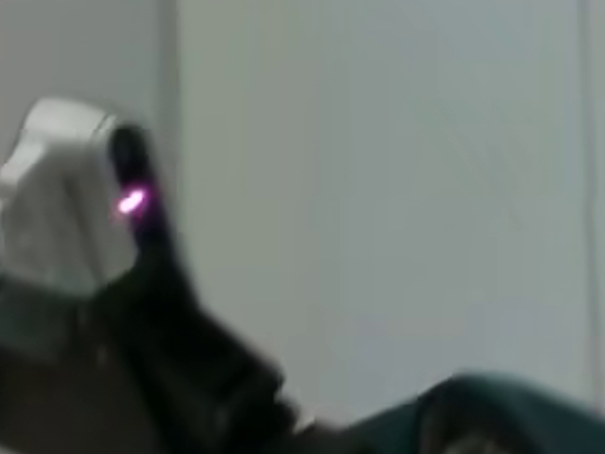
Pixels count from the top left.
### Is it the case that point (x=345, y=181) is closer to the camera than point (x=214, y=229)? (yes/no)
Yes.

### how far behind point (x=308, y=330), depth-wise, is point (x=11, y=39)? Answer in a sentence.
The gap is 27.0 centimetres.

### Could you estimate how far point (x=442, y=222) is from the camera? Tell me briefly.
Close to 85.7 centimetres.

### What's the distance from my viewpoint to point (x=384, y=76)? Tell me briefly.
Approximately 92.6 centimetres.

